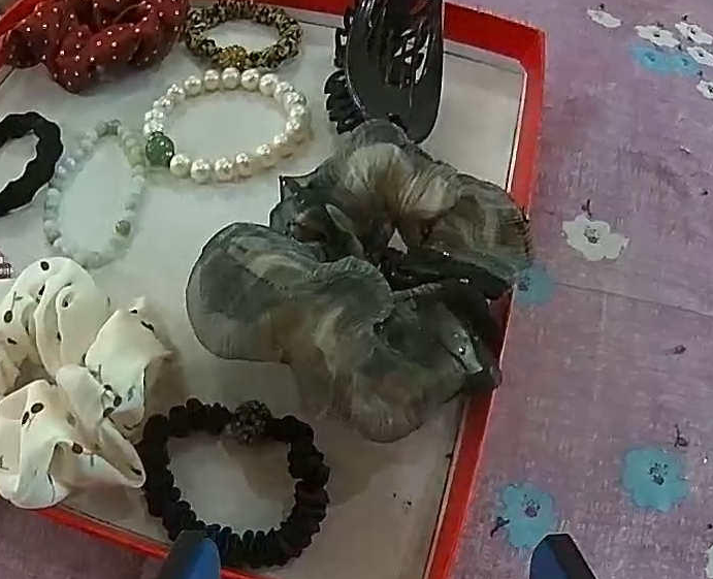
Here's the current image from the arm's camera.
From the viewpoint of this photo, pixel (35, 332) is 17.8 centimeters away.
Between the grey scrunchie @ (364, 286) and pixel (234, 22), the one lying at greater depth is pixel (234, 22).
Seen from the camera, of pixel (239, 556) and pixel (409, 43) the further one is pixel (409, 43).
